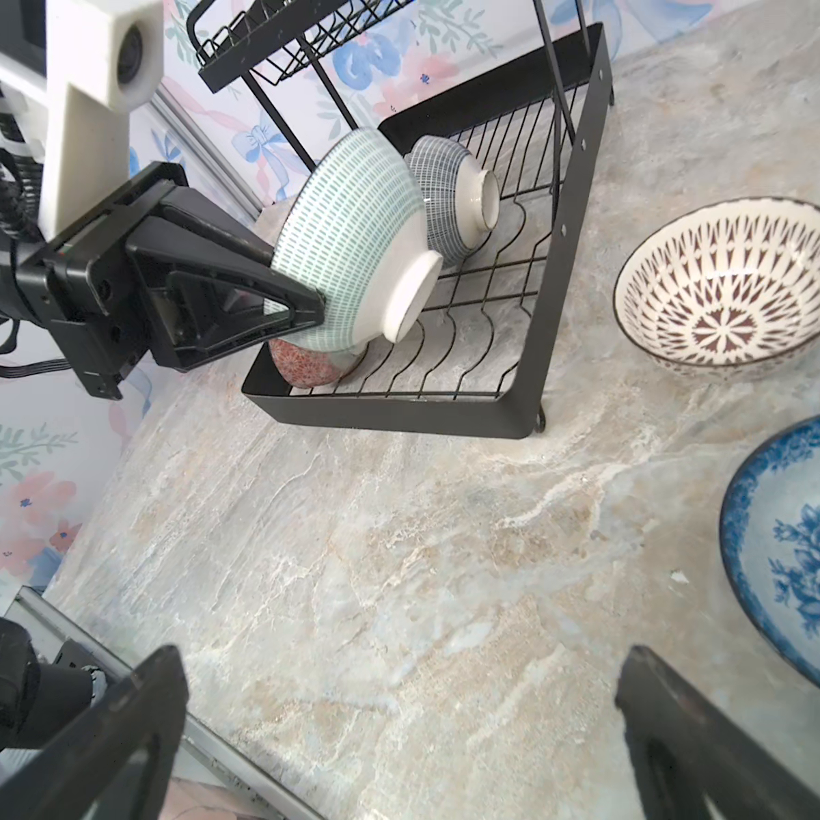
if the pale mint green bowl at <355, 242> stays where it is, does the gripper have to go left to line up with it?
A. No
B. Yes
B. Yes

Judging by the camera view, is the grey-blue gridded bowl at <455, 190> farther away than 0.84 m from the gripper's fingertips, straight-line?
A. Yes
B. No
B. No

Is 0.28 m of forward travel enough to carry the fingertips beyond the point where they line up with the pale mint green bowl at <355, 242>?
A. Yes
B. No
A. Yes

